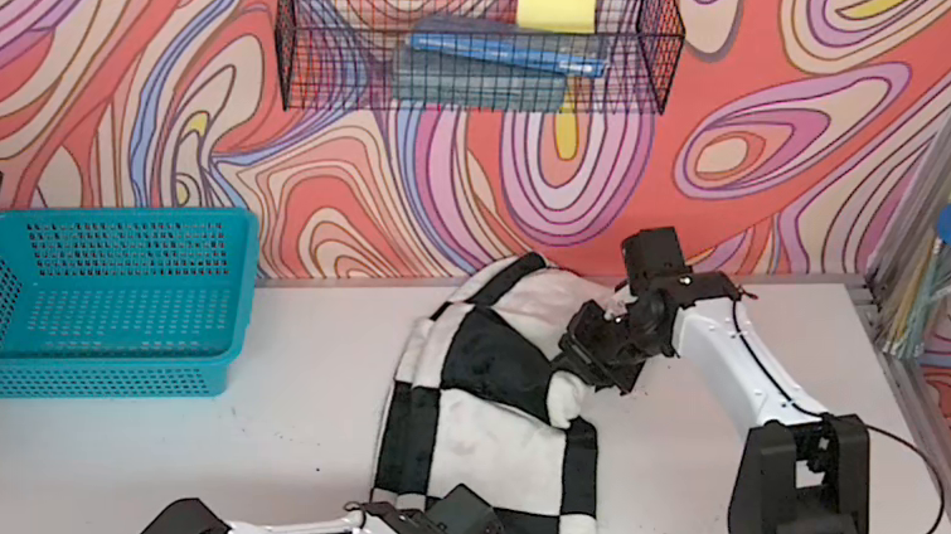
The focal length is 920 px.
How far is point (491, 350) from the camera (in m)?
1.11
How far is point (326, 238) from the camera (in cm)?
121.3
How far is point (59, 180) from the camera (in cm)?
113.9
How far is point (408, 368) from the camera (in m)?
1.12
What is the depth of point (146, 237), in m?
1.18
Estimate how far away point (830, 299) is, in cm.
122.0
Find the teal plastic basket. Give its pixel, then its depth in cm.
(57, 305), 120.2 cm
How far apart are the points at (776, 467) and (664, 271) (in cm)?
29.8
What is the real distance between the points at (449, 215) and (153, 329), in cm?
40.7
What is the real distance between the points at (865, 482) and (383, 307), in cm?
68.3
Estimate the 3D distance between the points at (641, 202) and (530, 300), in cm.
18.7
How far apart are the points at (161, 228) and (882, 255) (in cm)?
95.6
